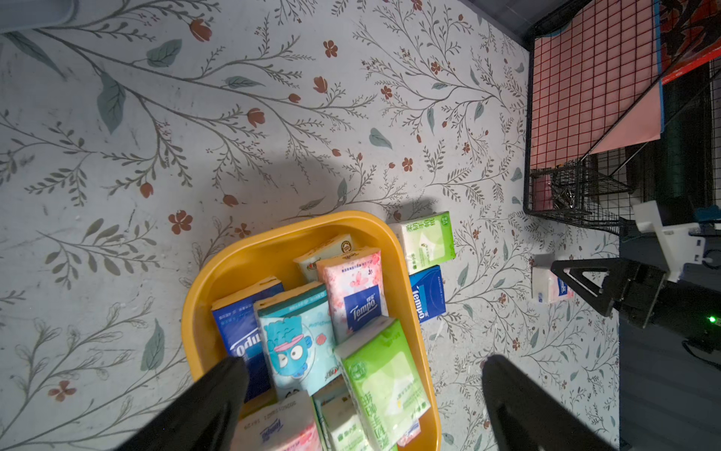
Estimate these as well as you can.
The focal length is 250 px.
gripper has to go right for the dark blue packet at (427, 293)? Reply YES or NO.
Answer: YES.
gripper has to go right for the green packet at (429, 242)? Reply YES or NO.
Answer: YES.
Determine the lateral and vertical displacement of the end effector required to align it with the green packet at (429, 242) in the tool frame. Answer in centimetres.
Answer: Right by 7.5 cm, down by 5.2 cm.
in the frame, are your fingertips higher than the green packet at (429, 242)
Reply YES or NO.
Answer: NO.
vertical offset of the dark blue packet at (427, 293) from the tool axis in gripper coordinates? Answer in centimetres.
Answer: Down by 9.7 cm.
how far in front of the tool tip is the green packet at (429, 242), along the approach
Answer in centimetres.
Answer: 17.5 cm.
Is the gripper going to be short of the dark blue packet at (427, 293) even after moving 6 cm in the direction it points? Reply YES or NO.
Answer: YES.
